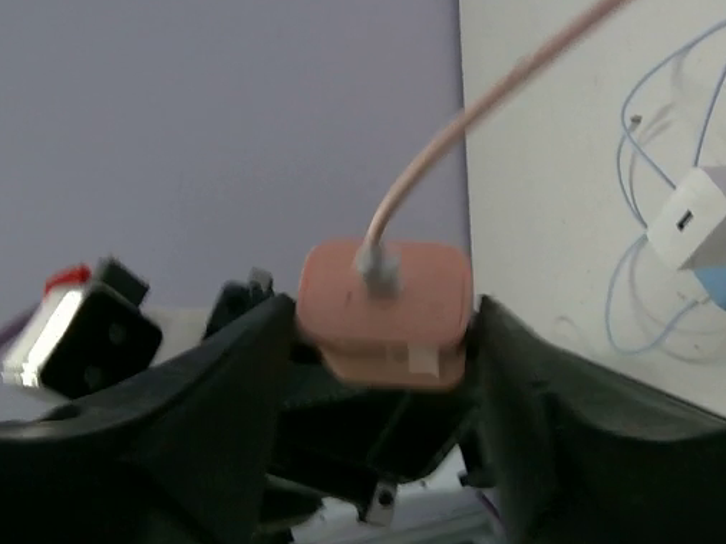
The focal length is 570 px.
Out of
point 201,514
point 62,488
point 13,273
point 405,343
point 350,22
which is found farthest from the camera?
point 350,22

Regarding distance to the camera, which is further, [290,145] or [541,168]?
[290,145]

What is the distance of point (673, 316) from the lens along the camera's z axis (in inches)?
17.45

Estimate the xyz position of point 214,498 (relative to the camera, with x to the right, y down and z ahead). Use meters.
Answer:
(-0.025, 0.038, 0.098)

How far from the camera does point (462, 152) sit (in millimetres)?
802

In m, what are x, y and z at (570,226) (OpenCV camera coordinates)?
(0.215, -0.048, 0.569)

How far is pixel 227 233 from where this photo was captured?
0.737 metres

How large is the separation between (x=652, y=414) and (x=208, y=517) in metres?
0.071

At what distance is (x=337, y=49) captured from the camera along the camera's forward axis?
29.34 inches

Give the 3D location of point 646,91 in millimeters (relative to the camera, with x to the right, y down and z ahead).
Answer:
(235, -150, 444)

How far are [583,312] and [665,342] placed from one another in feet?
0.365

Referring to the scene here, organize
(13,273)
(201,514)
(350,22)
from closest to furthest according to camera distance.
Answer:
(201,514), (13,273), (350,22)

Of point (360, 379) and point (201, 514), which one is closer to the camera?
point (201, 514)

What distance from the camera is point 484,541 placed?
2.819 ft

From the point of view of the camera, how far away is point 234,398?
10.8cm

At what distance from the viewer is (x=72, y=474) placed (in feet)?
0.192

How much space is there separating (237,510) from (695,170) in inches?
10.39

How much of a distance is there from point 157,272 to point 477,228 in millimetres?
426

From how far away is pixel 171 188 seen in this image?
2.343ft

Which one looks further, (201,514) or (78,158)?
(78,158)

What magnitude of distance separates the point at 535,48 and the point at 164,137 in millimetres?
456

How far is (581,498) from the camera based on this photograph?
0.061 meters

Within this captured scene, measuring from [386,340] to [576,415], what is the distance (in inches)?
2.56
